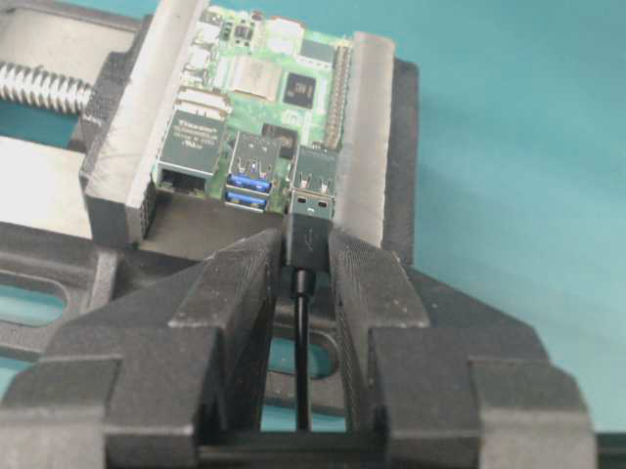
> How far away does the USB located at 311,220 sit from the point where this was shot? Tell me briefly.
Roughly 17.9cm from the viewpoint.
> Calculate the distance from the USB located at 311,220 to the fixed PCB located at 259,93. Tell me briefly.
5.5cm
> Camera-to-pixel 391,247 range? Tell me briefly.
Roughly 20.4cm from the viewpoint.
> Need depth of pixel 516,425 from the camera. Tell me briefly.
It's about 7.6cm away.
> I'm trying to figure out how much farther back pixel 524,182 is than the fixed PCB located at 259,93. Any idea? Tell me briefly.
It's 8.0cm deeper.
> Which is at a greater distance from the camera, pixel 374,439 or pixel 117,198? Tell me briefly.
Pixel 117,198 is farther.
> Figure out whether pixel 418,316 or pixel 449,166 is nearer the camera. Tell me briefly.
The closer one is pixel 418,316.
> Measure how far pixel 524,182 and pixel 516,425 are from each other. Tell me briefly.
Estimated: 23.1cm.
